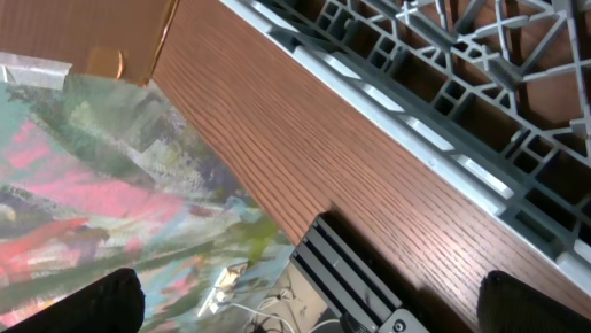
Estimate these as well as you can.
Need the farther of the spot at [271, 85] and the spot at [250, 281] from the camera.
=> The spot at [250, 281].
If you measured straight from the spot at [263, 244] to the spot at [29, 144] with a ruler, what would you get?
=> 79.2 cm.
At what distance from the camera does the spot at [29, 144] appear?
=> 52.7 cm.
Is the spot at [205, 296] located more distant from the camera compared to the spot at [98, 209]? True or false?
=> True.
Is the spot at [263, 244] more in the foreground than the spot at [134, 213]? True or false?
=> False.
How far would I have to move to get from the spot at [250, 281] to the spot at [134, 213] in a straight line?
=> 71.9 cm.
